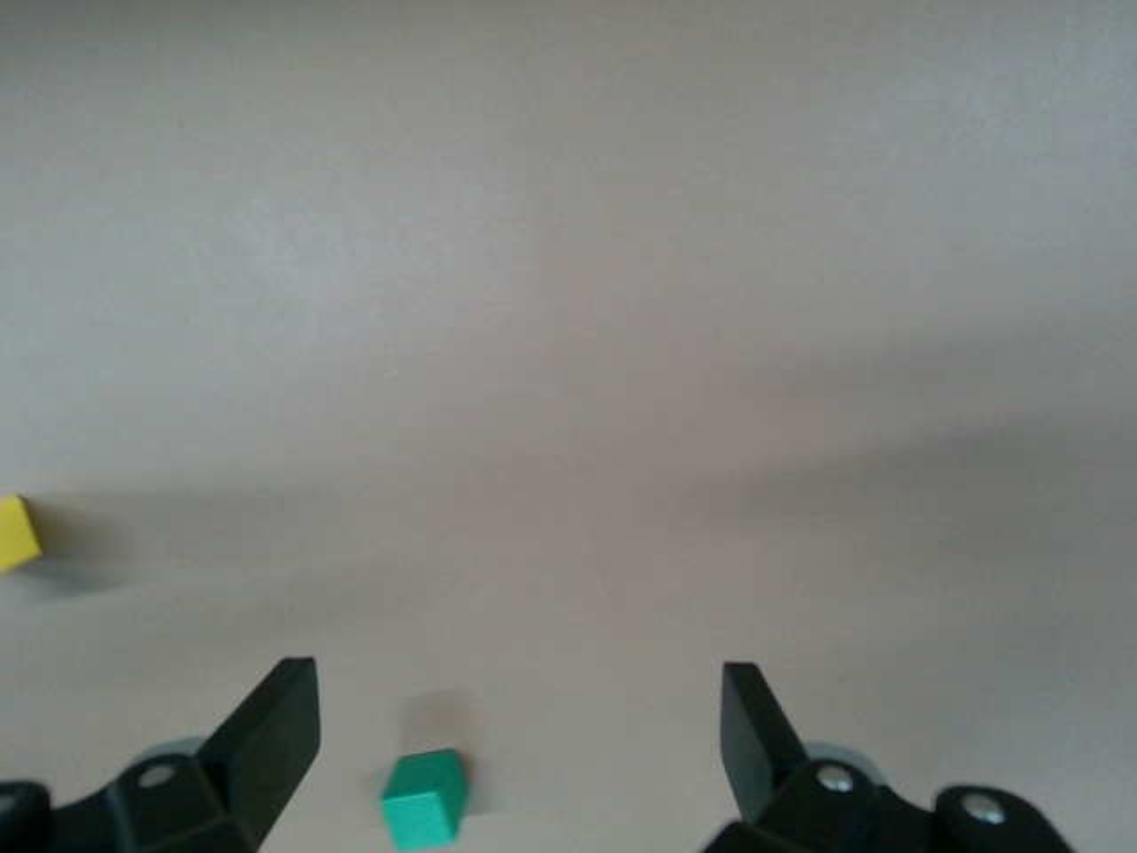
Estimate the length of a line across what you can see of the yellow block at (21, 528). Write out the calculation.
Actual span ~ 5.0 cm
Edge pixels: (21, 500), (21, 564)
Apparent span = 564 - 500 = 64 px
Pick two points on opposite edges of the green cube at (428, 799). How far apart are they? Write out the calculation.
Actual span ~ 6.7 cm
Edge pixels: (382, 806), (465, 794)
Apparent span = sqrt((465 - 382)**2 + (806 - 794)**2) = 84 px
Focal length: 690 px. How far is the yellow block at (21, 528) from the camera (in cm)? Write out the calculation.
Distance = focal length * actual span / apparent span = 690 * 5.0 / 64 = 53.9 cm
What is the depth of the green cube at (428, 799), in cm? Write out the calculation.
Distance = focal length * actual span / apparent span = 690 * 6.7 / 84 = 55.0 cm
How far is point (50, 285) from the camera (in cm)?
49.9
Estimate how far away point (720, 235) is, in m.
0.463
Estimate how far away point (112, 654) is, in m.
0.568
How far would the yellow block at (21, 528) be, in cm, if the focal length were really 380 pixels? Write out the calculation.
Distance = focal length * actual span / apparent span = 380 * 5.0 / 64 = 29.7 cm
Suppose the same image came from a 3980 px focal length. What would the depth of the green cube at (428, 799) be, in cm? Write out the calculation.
Distance = focal length * actual span / apparent span = 3980 * 6.7 / 84 = 317.5 cm
